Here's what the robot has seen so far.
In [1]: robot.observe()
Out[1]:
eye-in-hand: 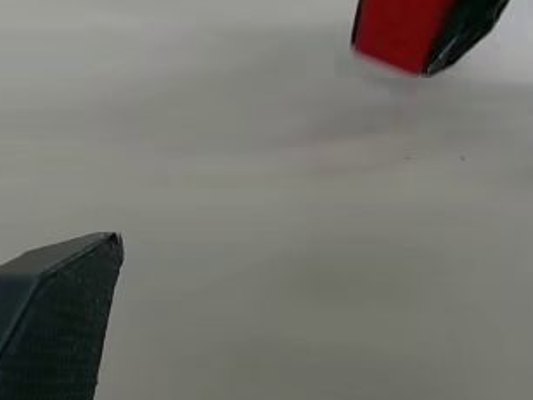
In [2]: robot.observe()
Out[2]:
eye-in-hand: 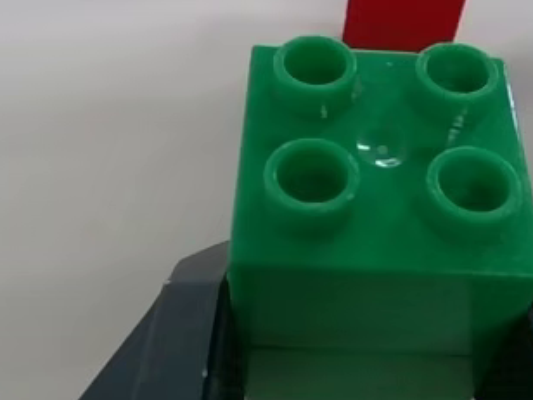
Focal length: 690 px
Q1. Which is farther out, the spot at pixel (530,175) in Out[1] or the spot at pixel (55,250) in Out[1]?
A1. Farther: the spot at pixel (530,175) in Out[1]

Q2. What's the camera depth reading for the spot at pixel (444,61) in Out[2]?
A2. Approximately 3.4 in.

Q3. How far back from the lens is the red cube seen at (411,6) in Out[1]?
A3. That's 11.7 in.

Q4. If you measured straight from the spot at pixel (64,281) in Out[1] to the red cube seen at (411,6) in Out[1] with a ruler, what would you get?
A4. I'd say 10.0 in.

